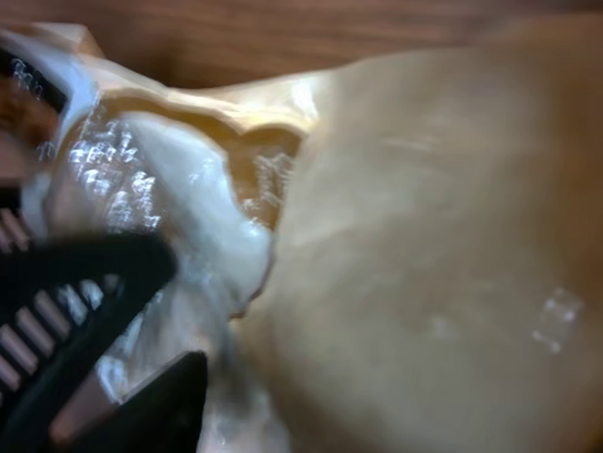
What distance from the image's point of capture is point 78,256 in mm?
98

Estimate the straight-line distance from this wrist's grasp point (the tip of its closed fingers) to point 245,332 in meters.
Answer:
0.02

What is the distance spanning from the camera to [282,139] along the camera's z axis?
0.09 metres

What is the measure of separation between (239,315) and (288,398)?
0.02 m

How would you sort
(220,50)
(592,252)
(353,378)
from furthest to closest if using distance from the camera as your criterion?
(220,50), (353,378), (592,252)

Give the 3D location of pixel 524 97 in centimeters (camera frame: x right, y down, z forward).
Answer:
(3.7, -2.2, 6.6)

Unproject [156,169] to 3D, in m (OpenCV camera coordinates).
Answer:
(-0.035, -0.014, 0.101)

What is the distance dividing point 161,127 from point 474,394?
0.09 meters

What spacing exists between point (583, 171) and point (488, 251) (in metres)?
0.02

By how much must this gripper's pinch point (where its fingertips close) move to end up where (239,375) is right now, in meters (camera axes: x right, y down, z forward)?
(-0.021, 0.002, 0.006)

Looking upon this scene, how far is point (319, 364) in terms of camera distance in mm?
89

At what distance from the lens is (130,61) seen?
135mm

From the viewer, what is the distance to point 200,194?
9.8 centimetres

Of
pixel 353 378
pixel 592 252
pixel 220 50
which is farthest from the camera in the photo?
pixel 220 50

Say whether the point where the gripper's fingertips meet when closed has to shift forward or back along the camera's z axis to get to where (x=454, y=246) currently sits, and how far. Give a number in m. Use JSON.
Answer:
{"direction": "back", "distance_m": 0.021}

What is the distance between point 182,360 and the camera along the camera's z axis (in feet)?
0.28

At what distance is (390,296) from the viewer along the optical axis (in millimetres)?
79

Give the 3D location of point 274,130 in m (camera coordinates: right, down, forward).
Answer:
(-0.006, -0.022, 0.093)

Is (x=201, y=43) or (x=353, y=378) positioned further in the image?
(x=201, y=43)

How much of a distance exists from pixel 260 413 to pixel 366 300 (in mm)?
42

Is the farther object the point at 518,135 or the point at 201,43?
the point at 201,43

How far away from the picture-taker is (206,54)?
0.371ft

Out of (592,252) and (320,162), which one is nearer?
(592,252)

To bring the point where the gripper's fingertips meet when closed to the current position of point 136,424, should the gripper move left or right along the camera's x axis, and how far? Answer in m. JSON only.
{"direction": "left", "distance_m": 0.031}

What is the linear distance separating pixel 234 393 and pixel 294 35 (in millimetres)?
87

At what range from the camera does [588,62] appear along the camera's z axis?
61 millimetres

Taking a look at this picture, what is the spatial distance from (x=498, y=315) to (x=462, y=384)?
0.02 metres
